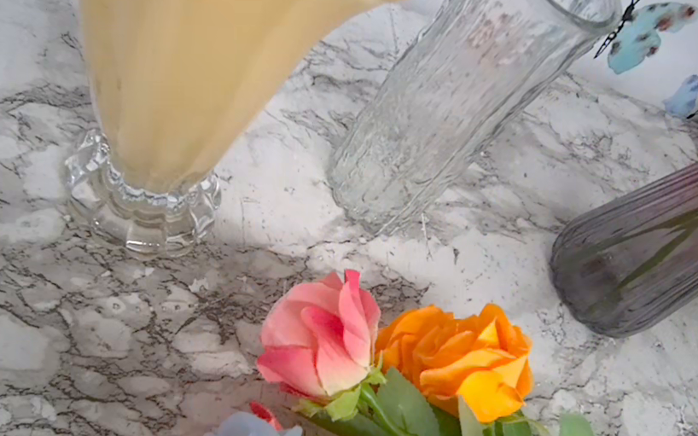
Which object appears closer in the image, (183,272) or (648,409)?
(183,272)

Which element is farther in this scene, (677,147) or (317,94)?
(677,147)

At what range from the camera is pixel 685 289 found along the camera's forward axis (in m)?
0.424

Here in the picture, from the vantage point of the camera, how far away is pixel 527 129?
57.0cm

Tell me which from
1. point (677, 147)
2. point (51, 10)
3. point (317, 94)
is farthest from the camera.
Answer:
point (677, 147)

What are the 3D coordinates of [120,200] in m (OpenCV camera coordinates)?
(-0.125, -0.007, 0.310)

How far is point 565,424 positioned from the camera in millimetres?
327

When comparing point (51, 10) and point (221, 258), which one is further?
point (51, 10)

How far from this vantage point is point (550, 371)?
0.431 meters

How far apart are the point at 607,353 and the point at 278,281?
0.287 m

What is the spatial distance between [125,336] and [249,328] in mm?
70

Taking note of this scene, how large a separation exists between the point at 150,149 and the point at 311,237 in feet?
0.478

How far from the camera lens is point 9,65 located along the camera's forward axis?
0.342 meters

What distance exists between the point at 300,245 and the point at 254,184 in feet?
0.161

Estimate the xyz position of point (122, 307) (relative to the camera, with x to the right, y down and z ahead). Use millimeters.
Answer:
(-124, 47, 304)

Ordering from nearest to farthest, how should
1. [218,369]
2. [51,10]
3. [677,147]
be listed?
[218,369]
[51,10]
[677,147]

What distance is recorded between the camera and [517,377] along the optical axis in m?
0.298

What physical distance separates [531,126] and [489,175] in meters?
0.097

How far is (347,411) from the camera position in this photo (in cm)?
26.1

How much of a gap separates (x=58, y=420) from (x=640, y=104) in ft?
2.244

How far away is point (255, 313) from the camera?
1.114 feet

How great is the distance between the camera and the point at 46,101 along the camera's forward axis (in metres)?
0.342

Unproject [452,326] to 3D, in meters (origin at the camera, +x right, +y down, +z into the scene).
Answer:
(0.054, 0.055, 0.303)
